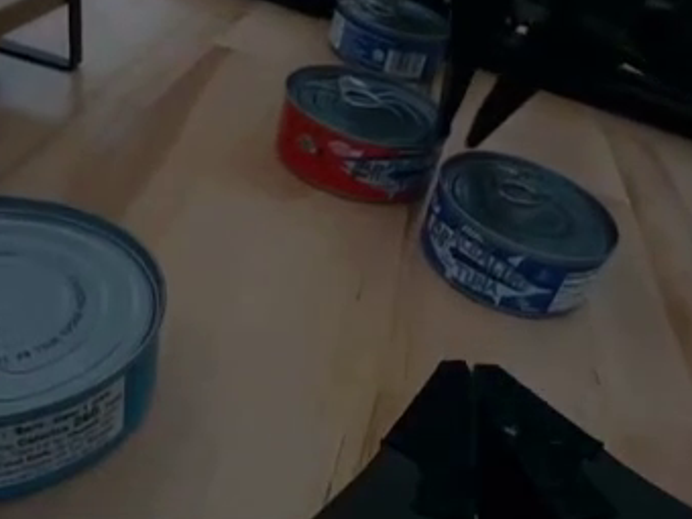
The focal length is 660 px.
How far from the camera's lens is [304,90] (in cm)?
32.8

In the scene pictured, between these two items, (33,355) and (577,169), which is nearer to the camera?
(33,355)

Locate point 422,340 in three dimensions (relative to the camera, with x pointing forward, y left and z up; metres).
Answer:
(0.251, -0.030, -0.031)

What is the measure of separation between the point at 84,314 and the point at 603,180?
0.338 metres

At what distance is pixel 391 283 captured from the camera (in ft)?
0.903

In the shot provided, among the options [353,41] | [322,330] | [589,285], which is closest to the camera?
[322,330]

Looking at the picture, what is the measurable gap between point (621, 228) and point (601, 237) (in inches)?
3.74

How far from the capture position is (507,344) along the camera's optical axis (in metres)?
0.260

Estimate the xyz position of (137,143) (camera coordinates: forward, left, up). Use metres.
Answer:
(0.318, 0.095, 0.053)

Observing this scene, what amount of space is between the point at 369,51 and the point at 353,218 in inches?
7.57

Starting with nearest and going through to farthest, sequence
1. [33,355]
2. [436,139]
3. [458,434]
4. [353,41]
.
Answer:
[458,434] < [33,355] < [436,139] < [353,41]

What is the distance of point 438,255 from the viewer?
28.5 cm

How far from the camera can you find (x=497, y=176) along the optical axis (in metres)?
0.305

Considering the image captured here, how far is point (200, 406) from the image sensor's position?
0.204m

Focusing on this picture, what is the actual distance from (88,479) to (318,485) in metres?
0.061

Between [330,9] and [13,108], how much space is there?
0.915ft

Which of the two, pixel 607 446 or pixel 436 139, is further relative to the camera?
pixel 436 139

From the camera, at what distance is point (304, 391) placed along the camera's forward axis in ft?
0.713

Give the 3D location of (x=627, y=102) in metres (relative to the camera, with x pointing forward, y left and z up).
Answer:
(0.522, -0.231, 0.129)

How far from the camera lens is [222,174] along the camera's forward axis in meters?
0.313

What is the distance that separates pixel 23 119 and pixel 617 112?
1.408ft

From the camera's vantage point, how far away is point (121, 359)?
6.80 inches

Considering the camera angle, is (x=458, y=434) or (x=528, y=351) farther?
(x=528, y=351)
